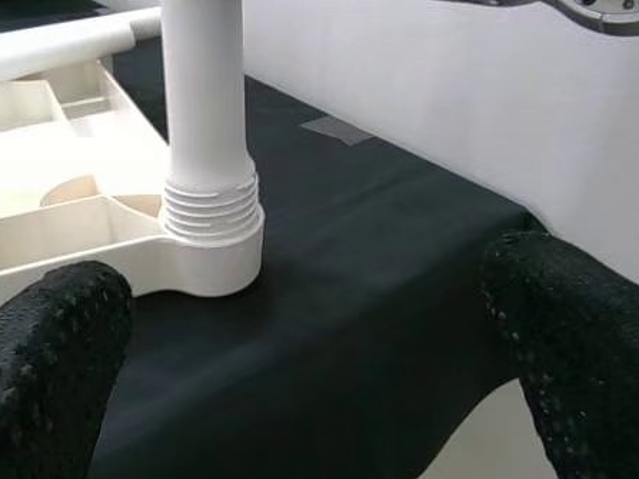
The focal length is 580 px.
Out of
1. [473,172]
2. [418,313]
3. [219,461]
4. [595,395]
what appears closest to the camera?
[595,395]

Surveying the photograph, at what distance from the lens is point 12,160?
14.46 inches

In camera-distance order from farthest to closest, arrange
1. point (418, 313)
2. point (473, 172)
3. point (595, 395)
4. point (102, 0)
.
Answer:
point (102, 0)
point (473, 172)
point (418, 313)
point (595, 395)

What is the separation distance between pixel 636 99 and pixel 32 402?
13.66 inches

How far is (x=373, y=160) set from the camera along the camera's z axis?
440 millimetres

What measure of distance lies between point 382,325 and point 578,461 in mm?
224

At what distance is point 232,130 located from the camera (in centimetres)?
25.9

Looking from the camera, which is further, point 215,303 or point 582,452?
point 215,303

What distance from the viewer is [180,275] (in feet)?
0.912

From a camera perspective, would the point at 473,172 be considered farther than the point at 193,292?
Yes

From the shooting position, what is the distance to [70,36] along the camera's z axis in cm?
44.4

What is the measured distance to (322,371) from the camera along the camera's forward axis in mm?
276

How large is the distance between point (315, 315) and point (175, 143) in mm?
107

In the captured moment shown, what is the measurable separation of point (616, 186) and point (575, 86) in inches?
2.49

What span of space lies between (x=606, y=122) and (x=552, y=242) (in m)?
0.284

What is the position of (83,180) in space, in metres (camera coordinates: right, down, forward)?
(-0.127, -0.032, 0.301)

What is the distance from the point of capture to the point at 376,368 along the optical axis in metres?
0.296

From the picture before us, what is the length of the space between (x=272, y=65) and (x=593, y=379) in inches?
20.63

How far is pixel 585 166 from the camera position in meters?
0.358

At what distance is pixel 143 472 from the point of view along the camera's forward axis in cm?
22.2

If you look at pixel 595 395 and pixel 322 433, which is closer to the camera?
pixel 595 395

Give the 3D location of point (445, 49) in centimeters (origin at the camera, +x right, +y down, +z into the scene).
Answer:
(8.8, -13.3, 40.8)

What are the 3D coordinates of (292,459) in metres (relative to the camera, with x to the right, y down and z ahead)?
(-0.012, 0.101, 0.266)
